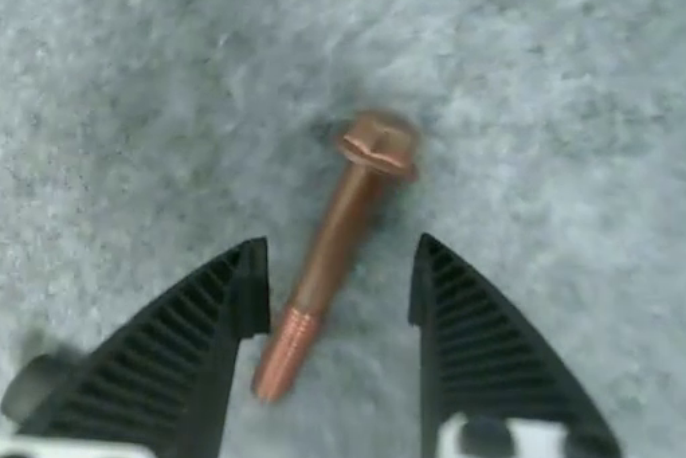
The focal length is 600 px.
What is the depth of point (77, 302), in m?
0.166
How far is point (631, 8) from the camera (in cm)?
12.5
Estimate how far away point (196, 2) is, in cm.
14.8
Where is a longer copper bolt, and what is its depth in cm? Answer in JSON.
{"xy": [379, 144], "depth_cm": 12.6}
